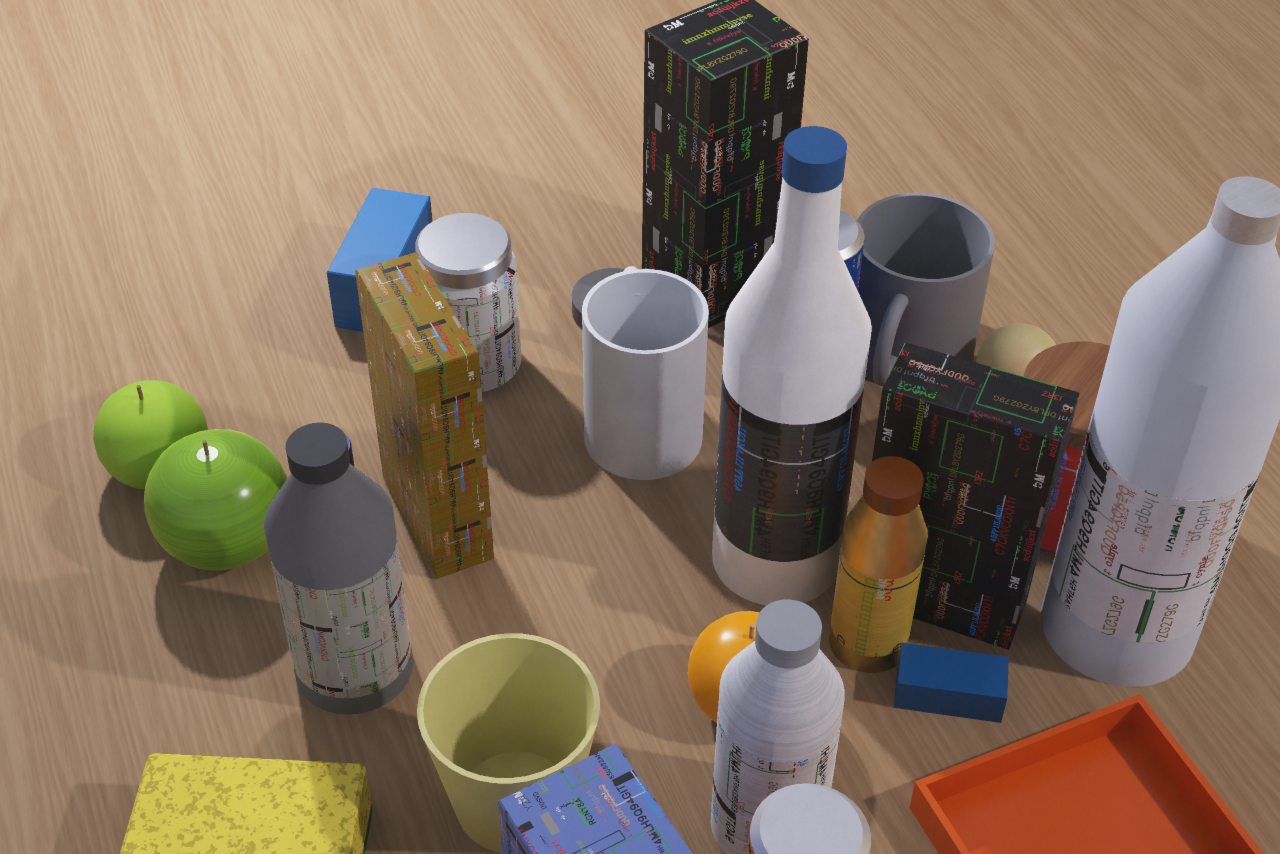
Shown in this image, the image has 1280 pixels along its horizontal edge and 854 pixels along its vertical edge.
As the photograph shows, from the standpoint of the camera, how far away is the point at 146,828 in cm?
90.0

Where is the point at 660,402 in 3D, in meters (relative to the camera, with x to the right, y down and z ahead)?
(0.012, -0.014, 1.076)

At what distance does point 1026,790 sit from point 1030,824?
2.1cm

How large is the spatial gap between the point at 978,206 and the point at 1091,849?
0.531m

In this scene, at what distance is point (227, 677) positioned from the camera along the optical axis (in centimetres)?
101.4

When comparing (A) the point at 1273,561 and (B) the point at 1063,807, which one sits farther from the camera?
(A) the point at 1273,561

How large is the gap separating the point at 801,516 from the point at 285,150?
1.836ft

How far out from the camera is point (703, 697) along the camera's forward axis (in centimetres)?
96.5

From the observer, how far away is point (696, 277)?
118.7 cm

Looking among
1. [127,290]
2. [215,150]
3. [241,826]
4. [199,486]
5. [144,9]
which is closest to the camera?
[241,826]

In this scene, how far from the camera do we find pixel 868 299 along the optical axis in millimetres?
1146

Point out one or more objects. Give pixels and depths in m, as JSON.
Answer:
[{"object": "box", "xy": [427, 412], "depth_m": 0.969}]

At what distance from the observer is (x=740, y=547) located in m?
1.029

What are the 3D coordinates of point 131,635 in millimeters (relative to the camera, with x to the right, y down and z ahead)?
(-289, 118, 1034)

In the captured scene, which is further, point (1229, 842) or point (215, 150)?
point (215, 150)

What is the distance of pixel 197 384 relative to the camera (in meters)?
1.177

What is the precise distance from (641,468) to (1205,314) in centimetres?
38.5

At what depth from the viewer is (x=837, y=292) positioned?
2.987 feet
